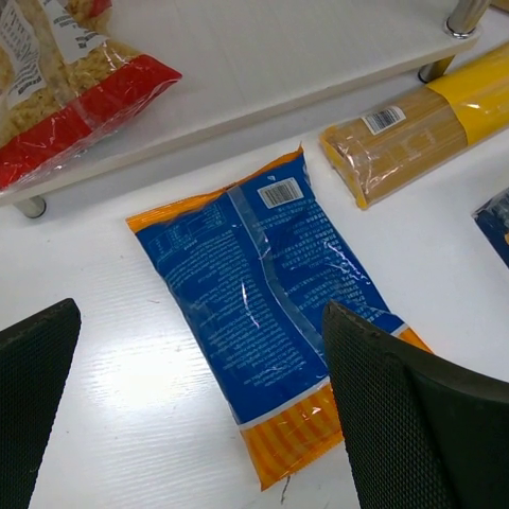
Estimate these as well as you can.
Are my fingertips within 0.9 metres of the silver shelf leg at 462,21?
yes
